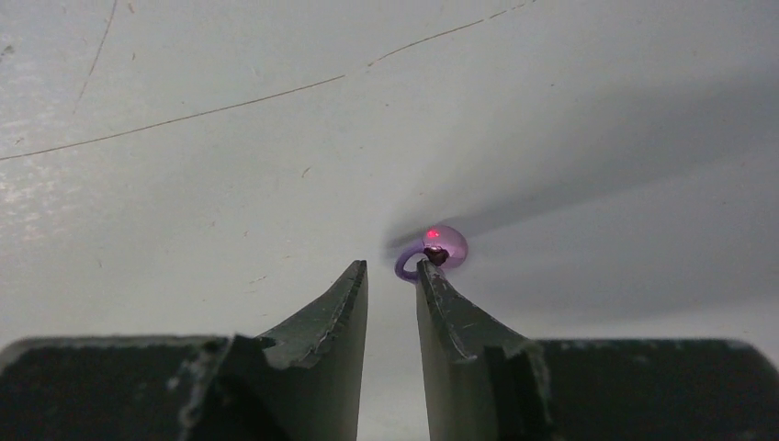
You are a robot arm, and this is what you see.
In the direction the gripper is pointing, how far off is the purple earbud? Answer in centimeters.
Still 1 centimetre.

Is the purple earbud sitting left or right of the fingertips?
It's right for the purple earbud.

